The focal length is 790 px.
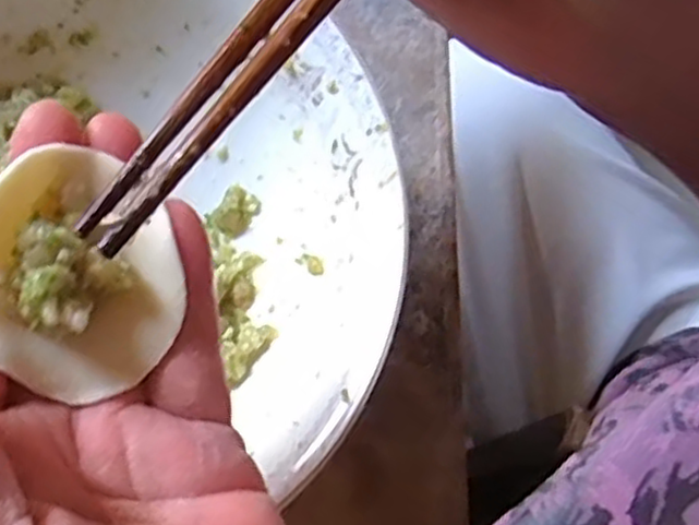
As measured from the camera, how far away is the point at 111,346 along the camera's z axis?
172 mm

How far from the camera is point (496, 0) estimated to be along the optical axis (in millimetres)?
214

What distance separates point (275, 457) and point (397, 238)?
2.85 inches

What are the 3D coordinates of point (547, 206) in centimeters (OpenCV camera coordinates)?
(10.3, -2.9, 44.3)

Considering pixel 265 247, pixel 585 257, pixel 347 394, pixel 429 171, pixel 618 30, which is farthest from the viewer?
pixel 585 257

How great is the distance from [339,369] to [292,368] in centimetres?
2.3

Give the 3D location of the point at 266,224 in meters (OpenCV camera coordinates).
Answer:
(-0.030, -0.014, 0.283)

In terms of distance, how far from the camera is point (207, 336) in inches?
7.02

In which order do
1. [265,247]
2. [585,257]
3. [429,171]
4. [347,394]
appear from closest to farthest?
[347,394]
[265,247]
[429,171]
[585,257]

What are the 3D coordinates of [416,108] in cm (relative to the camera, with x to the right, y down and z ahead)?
(2.6, -6.2, 33.0)

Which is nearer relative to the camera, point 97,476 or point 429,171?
point 97,476

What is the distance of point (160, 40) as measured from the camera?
28.6 cm

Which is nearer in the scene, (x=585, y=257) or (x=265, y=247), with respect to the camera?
(x=265, y=247)

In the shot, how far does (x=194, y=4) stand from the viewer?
274 millimetres

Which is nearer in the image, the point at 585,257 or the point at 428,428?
the point at 428,428

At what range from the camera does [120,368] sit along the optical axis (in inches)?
6.76

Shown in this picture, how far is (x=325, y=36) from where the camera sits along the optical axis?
0.828ft

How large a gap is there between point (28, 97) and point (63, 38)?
0.097 ft

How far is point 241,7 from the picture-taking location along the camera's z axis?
10.40 inches

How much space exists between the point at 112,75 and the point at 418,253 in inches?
5.38

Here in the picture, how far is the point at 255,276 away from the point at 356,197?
0.053 metres

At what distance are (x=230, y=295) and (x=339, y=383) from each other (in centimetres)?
6.8

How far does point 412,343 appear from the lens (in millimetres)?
302
